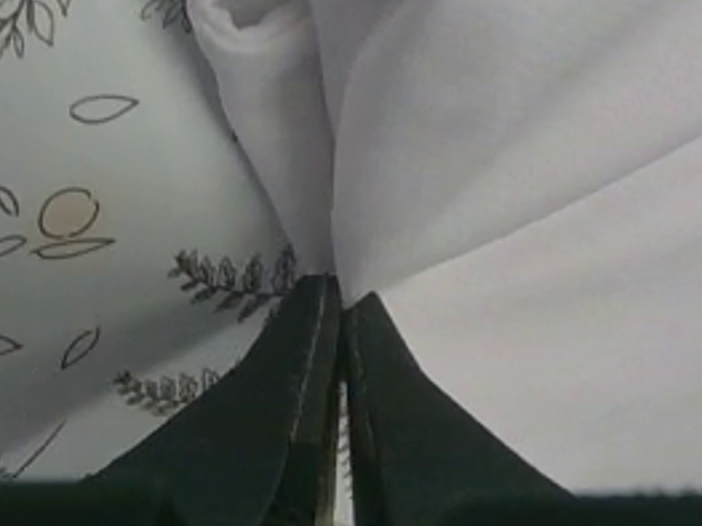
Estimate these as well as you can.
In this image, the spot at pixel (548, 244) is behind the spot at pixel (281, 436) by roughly 6.7 centimetres.
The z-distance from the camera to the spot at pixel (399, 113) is 11.9 centimetres.
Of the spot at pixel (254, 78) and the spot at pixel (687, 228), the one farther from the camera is the spot at pixel (687, 228).
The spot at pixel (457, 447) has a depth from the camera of 8.8 centimetres.
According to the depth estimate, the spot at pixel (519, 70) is 12.0 centimetres from the camera.
